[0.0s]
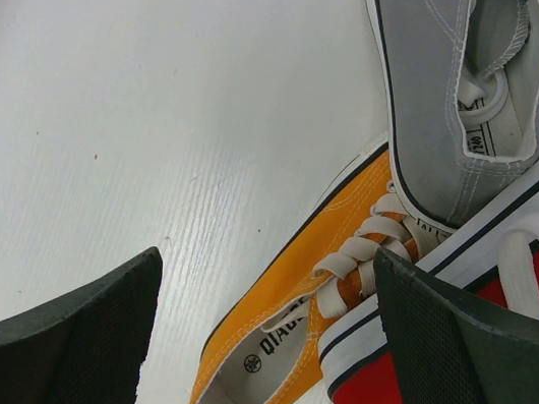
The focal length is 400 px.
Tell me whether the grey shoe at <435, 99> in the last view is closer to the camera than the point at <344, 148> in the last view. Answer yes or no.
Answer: yes
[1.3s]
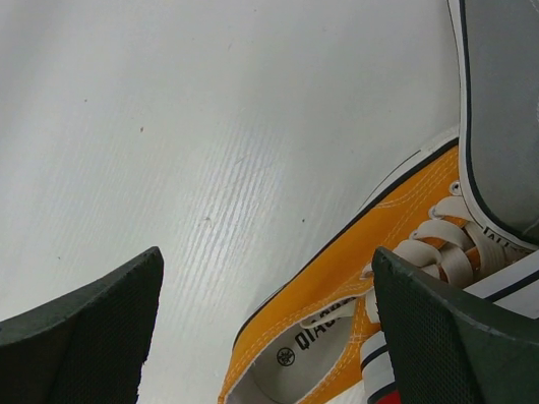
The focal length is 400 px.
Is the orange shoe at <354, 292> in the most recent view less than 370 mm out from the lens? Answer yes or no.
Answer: yes
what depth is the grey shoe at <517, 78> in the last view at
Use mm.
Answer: 164 mm
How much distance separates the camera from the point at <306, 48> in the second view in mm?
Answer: 264 mm
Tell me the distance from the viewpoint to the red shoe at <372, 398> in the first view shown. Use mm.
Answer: 167 mm
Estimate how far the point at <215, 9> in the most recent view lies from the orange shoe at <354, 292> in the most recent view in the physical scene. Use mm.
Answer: 217 mm
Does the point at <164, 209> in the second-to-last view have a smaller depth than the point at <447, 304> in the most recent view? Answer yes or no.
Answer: no
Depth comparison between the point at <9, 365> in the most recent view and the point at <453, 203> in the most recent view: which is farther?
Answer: the point at <453, 203> in the most recent view
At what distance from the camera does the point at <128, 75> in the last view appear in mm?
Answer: 295 mm
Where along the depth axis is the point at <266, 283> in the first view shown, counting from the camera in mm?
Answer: 233 mm
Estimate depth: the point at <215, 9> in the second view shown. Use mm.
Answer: 280 mm
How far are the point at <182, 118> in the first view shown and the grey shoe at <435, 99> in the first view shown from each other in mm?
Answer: 177 mm
